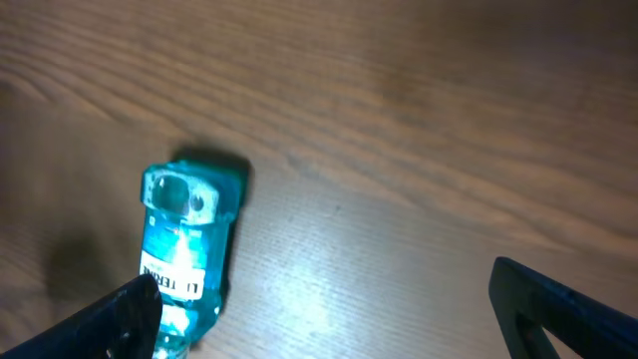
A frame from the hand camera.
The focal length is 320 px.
Prompt: Which way, and how far, should the hand shift sideways to be centered on the blue mouthwash bottle seen at (191, 190) in cm? Digits only. Use signs: + is left.
Response: +9.1

